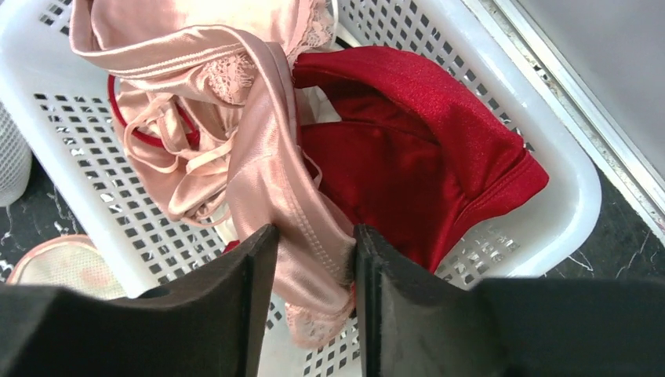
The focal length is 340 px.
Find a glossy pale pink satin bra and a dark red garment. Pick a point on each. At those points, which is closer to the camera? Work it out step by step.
Glossy pale pink satin bra: pixel (206, 117), depth: about 24.4 cm
Dark red garment: pixel (430, 170), depth: about 18.6 cm
Comparison: 18.6 < 24.4
Closer: dark red garment
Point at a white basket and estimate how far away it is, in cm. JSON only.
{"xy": [52, 86], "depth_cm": 25.5}
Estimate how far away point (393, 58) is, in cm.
17.2
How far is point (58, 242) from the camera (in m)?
0.350
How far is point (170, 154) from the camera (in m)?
0.278
